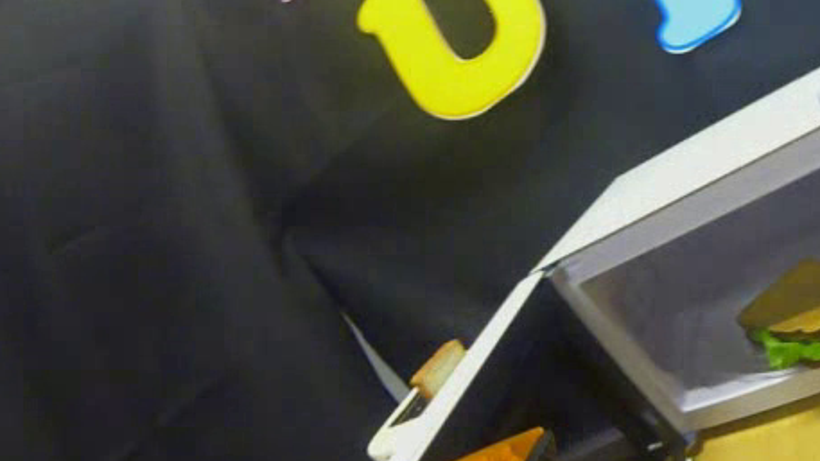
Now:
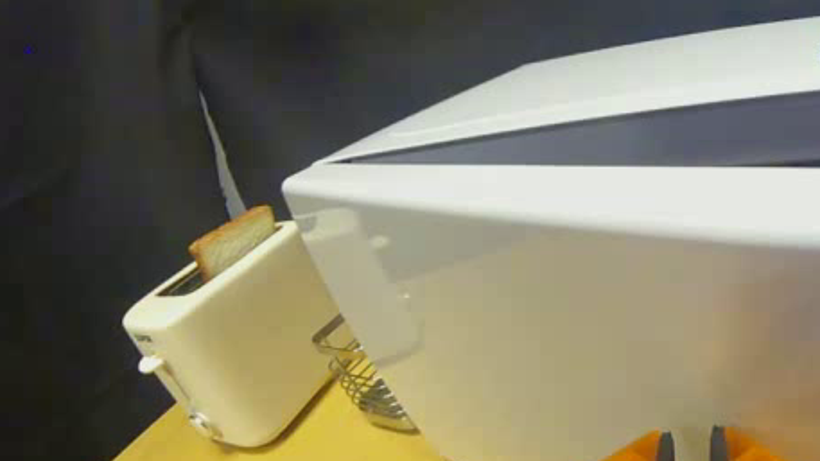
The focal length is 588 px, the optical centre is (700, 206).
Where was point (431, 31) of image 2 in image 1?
[527, 168]
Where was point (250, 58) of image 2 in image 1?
[363, 231]
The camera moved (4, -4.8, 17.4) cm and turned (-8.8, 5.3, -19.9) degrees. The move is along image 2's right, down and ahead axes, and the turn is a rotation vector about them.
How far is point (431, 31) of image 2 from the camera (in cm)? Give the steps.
Same point in image 1: (527, 168)
Lens distortion: too large to triangulate
Estimated depth ≈ 57.7 cm
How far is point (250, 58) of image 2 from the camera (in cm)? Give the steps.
Same point in image 1: (363, 231)
Lens distortion: too large to triangulate
Estimated depth ≈ 64.1 cm
